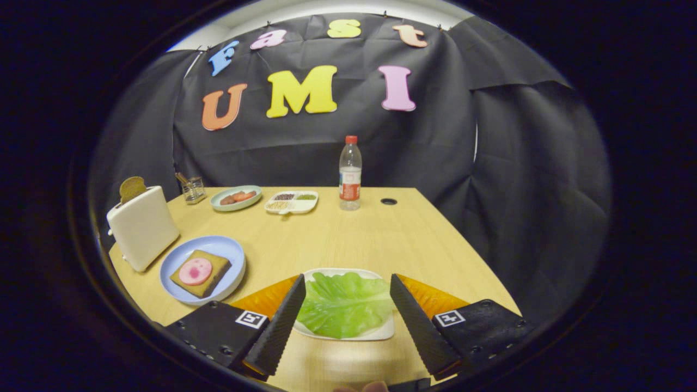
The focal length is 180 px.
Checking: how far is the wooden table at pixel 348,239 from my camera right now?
about 364 mm
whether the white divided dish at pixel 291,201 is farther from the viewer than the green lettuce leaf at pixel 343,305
yes
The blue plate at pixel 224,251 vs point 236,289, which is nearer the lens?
point 236,289
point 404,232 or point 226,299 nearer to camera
point 226,299
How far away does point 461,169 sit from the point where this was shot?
about 777 mm
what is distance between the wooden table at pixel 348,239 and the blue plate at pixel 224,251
about 272 mm
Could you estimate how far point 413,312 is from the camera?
about 82 mm
